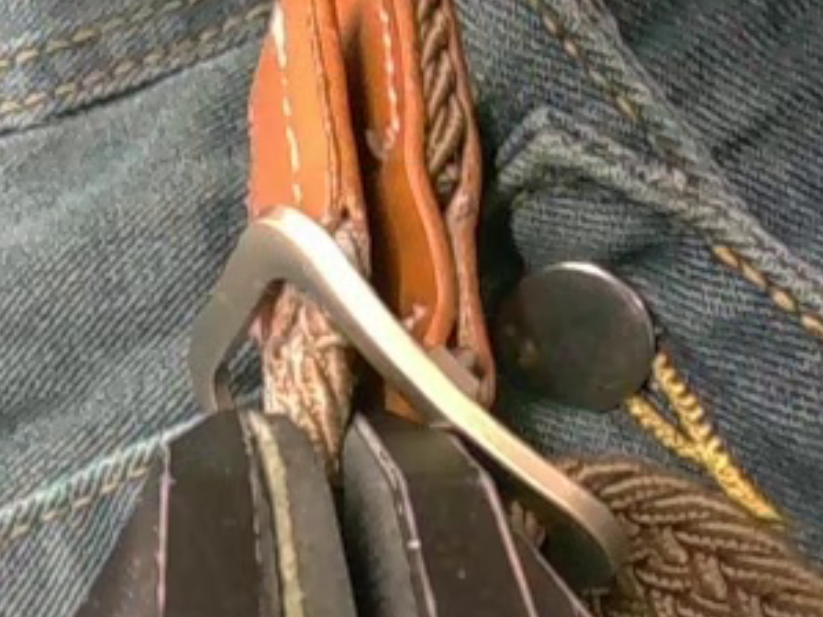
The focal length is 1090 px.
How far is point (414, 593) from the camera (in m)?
0.067
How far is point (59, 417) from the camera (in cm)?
12.6
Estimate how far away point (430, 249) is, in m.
0.093
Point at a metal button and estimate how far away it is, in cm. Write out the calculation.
Location: (573, 331)
Endpoints: (516, 290), (646, 383)
Size in pixels = sqrt((646 - 516)^2 + (383 - 290)^2) = 160 px
True size: about 1.5 cm
Depth = focal length * true size / size in pixels = 1090 * 1.5 / 160 = 10.2 cm
